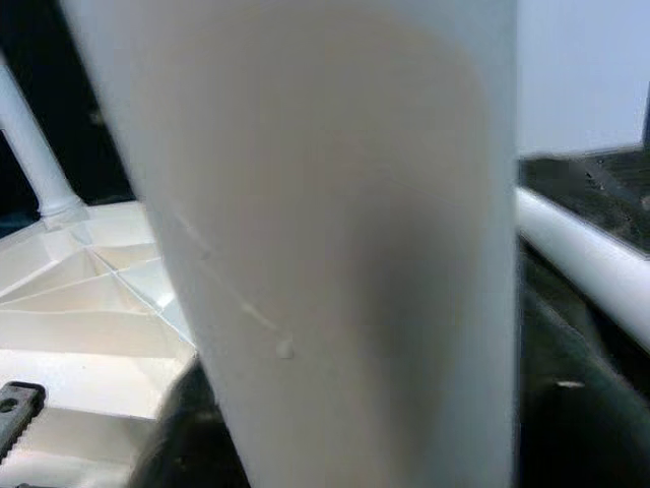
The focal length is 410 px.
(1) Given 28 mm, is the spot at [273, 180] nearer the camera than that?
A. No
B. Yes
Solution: A
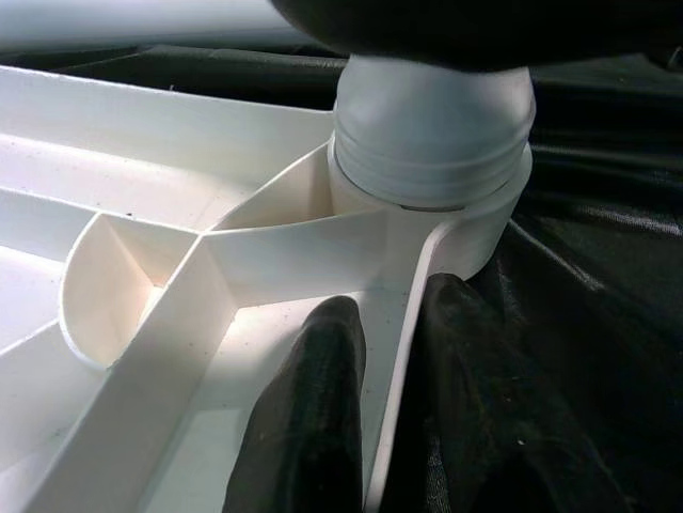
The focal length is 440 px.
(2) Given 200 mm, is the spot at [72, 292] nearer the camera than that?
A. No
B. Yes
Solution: B
